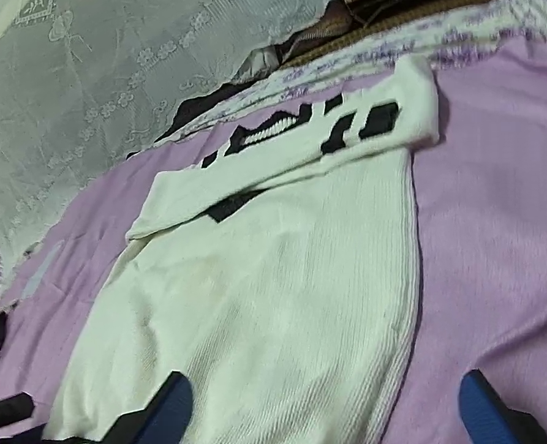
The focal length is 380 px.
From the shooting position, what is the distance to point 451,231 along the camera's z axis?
19.1 centimetres

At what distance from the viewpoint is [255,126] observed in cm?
55.1

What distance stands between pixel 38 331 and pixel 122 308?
229mm

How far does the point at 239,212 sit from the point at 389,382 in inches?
9.12

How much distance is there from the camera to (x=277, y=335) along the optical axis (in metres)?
0.204

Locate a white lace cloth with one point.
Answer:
(141, 11)

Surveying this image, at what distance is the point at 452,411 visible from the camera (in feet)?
0.390

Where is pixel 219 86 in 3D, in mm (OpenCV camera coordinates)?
(-133, -321, 851)

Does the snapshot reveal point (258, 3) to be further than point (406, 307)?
Yes

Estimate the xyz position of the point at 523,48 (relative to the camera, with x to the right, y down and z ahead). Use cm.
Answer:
(24.9, -19.5, 30.2)

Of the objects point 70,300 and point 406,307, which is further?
point 70,300

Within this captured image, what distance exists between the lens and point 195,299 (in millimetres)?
278

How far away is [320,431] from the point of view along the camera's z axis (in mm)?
143

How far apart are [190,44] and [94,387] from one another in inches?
30.00

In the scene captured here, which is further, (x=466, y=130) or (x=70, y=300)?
(x=70, y=300)

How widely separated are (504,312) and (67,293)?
1.757 feet

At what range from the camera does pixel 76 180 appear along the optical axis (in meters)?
1.051

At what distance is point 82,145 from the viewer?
987 mm
